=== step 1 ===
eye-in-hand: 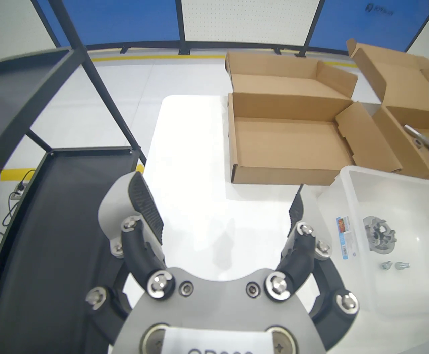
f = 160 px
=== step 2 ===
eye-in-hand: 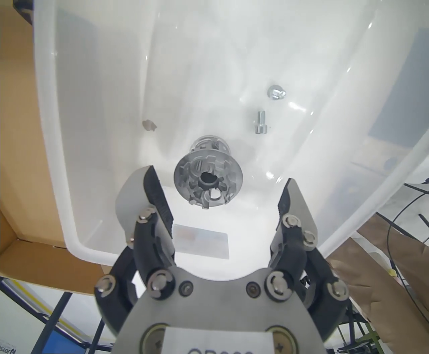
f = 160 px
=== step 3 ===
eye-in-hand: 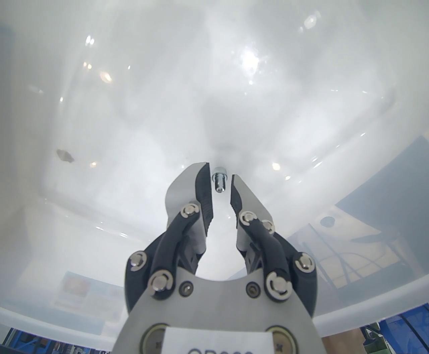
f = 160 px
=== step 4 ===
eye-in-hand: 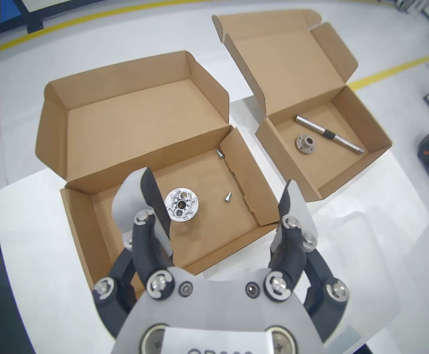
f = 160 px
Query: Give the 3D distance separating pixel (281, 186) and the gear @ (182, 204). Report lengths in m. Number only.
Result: 0.25
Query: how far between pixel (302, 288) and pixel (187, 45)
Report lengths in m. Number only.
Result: 1.73
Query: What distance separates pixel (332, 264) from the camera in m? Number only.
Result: 0.35
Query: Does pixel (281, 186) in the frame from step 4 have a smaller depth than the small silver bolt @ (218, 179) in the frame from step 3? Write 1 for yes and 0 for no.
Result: 0
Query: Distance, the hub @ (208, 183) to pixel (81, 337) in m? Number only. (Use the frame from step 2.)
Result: 3.91
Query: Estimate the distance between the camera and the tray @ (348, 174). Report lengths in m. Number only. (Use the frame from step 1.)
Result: 0.24
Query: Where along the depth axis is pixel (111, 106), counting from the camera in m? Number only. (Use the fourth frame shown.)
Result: 0.37
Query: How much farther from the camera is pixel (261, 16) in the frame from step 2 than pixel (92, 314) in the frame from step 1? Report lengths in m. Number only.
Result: 0.06
